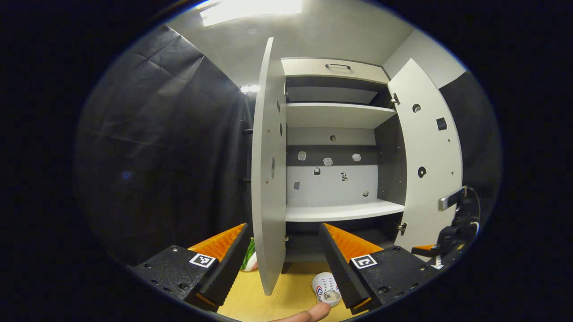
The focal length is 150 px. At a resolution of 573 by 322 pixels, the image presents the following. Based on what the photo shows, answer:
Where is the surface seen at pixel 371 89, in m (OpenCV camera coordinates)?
(0.421, -0.411, 0.522)

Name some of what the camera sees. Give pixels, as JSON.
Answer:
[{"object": "yellow bench", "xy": [286, 295]}]

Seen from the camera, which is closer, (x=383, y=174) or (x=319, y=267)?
(x=319, y=267)

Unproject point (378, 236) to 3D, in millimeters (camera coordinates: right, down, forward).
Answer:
(438, 398, 481)

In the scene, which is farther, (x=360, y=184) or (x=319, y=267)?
(x=360, y=184)

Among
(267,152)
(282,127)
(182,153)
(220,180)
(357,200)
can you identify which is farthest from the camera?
(220,180)

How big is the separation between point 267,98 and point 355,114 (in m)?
0.468

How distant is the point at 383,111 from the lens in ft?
1.510

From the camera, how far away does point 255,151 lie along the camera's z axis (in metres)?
0.201

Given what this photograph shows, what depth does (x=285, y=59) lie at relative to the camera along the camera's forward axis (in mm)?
511

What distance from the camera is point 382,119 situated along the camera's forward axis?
53.7 cm

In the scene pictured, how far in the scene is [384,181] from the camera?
58.9 centimetres

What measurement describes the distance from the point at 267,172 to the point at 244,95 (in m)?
1.267

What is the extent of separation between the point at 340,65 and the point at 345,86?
0.124 meters

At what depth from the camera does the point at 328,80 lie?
517 millimetres

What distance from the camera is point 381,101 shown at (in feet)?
1.768

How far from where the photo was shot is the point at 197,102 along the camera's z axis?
1.947ft

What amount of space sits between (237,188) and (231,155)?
290 millimetres
